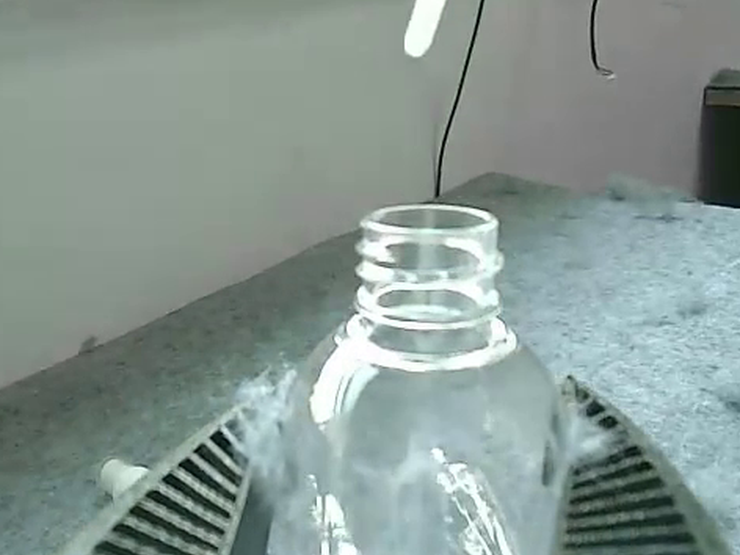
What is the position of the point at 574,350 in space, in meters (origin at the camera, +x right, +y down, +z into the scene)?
(0.124, 0.044, 0.436)

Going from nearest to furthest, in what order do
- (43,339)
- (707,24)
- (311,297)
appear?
(43,339)
(311,297)
(707,24)

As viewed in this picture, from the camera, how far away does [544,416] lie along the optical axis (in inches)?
4.40

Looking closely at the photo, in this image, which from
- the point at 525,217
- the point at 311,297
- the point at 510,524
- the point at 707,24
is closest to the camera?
the point at 510,524

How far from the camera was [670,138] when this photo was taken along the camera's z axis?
1.11 m

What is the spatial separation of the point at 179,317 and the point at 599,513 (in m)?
0.47

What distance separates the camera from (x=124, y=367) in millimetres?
468

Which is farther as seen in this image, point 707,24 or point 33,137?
point 707,24

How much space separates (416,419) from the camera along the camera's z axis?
0.360 ft

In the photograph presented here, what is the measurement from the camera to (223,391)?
43.1 centimetres

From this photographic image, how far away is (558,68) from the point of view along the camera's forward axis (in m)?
0.85

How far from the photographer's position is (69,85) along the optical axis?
454mm

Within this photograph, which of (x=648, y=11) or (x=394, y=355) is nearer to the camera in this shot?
(x=394, y=355)

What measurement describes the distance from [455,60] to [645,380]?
0.43m

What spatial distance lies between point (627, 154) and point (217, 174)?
0.68 m

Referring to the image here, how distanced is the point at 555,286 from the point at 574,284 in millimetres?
13

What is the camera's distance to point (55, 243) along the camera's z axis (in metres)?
0.47

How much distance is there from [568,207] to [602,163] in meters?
0.34

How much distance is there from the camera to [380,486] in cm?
11.0

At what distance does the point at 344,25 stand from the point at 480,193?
0.23 metres

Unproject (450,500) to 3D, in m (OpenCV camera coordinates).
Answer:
(0.012, 0.034, 0.108)

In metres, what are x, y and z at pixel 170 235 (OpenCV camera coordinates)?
(-0.152, -0.032, 0.532)

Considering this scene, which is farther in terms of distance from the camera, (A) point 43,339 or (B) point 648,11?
(B) point 648,11
